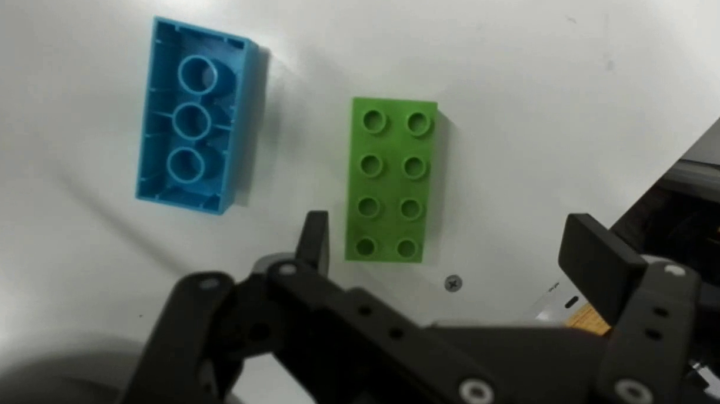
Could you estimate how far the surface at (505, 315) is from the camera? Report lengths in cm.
Around 20.3 centimeters
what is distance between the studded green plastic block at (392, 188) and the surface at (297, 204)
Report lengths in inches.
Around 1.7 inches
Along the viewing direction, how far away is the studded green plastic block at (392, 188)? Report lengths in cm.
Around 17.0 centimeters
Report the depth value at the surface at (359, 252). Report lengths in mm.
Around 173 millimeters
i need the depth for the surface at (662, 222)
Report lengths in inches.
Around 38.4 inches
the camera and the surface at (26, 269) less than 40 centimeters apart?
Yes
